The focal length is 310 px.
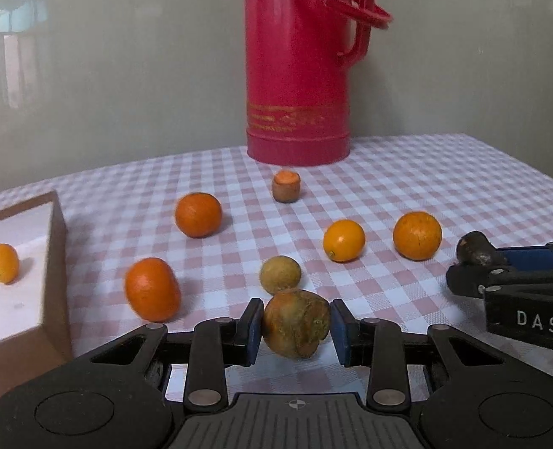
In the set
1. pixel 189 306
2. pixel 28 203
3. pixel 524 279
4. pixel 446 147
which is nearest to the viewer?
pixel 524 279

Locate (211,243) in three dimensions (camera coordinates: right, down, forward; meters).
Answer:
(-0.055, 0.016, 0.263)

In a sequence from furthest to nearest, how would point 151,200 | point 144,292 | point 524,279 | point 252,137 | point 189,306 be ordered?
point 252,137 → point 151,200 → point 189,306 → point 144,292 → point 524,279

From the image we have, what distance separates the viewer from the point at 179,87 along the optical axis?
0.460 metres

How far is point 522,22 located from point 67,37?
980mm

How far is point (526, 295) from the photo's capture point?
0.095 metres

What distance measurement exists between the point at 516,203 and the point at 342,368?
0.328 meters

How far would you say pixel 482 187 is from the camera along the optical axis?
348mm

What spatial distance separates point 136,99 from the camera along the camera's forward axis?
1.481 ft

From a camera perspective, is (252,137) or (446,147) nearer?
(252,137)

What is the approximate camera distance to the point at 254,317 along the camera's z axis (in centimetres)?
12.1

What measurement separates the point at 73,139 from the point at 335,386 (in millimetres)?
548

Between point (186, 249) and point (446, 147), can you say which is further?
point (446, 147)

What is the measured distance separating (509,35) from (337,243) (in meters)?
0.739

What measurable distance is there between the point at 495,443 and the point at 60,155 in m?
0.626

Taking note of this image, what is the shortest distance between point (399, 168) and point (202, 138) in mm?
319

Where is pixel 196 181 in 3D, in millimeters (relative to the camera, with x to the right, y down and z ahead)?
(-99, -53, 379)

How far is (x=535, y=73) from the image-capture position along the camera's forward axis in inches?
21.64

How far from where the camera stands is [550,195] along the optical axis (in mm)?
331

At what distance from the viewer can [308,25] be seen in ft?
1.049

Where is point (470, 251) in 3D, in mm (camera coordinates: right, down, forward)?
(118, 16, 166)

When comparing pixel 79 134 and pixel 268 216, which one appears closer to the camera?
pixel 268 216

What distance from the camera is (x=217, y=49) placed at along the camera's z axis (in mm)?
442
